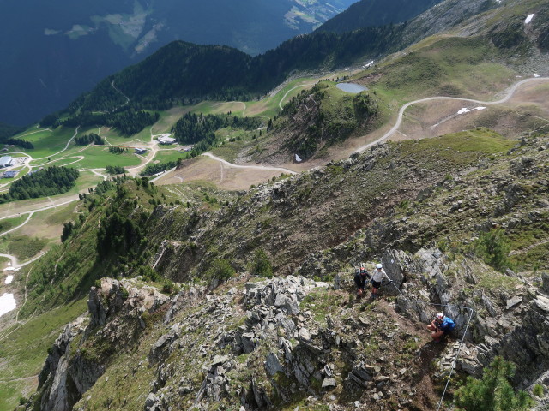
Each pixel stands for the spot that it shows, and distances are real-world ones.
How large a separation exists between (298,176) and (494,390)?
5971 centimetres

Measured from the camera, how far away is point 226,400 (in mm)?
21328

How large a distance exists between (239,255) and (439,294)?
1657 inches

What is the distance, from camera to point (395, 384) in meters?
16.5

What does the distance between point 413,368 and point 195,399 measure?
1620 centimetres

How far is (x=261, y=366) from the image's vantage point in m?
21.9

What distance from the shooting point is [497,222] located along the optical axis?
29688 millimetres

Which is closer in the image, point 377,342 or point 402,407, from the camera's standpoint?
point 402,407

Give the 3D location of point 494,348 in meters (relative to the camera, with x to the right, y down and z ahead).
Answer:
(10.81, 7.01, 15.18)

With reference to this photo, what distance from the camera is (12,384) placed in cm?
7144

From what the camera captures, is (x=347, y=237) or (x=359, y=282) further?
(x=347, y=237)

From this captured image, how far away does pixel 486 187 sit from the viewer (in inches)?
1455

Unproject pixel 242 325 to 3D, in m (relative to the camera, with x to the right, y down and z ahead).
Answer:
(-2.78, 10.43, 26.75)

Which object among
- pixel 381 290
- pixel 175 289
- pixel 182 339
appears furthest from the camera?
pixel 175 289

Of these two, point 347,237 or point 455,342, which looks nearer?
point 455,342

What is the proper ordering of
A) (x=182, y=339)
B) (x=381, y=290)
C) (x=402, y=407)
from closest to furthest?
(x=402, y=407), (x=381, y=290), (x=182, y=339)

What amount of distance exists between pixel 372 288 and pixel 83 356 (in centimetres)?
4279

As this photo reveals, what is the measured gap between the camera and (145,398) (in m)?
28.6

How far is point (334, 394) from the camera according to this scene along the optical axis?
17844 millimetres

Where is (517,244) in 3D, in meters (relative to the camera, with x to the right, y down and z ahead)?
(20.85, 3.35, 26.50)

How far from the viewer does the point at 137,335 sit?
41.3 meters

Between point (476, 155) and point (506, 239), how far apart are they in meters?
27.5

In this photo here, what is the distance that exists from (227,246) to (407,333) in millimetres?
47085
